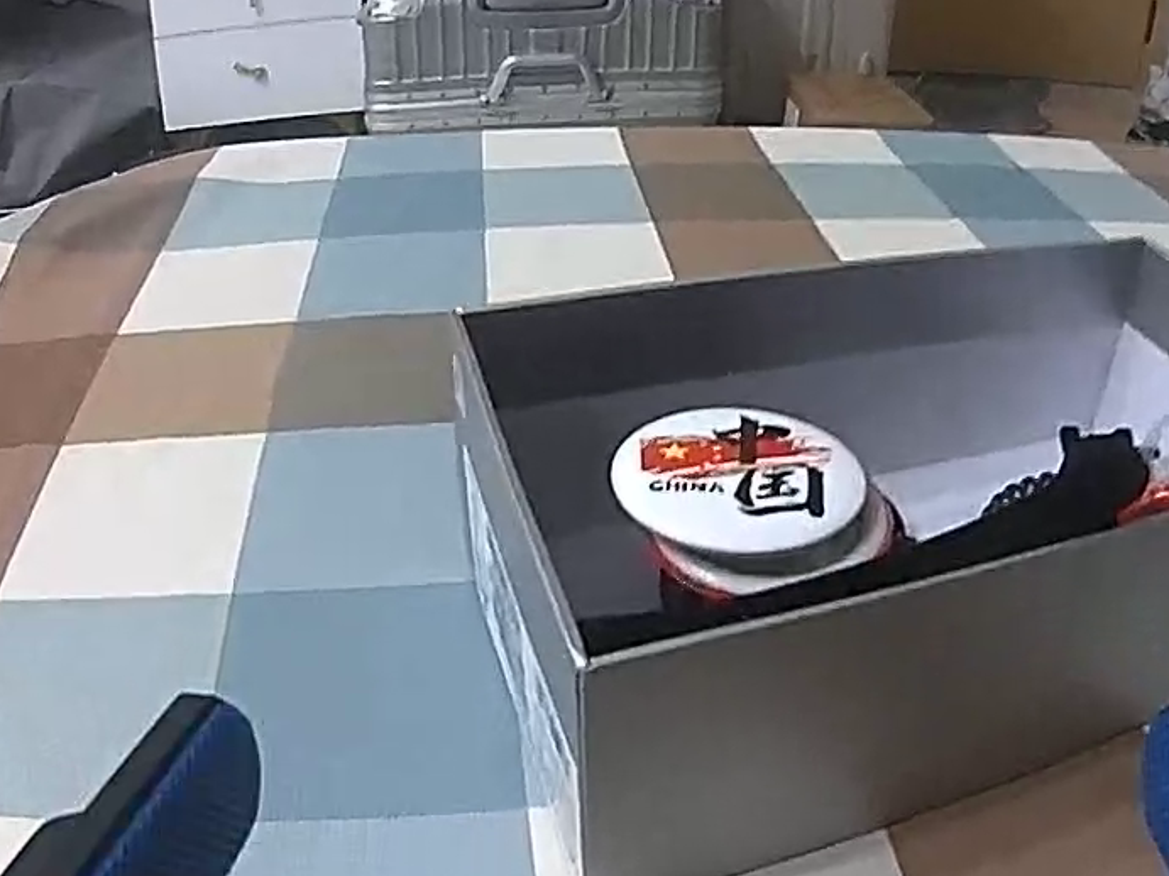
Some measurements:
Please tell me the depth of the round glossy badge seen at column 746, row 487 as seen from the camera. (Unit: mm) 169 mm.
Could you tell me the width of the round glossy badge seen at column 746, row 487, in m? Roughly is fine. 0.04 m.
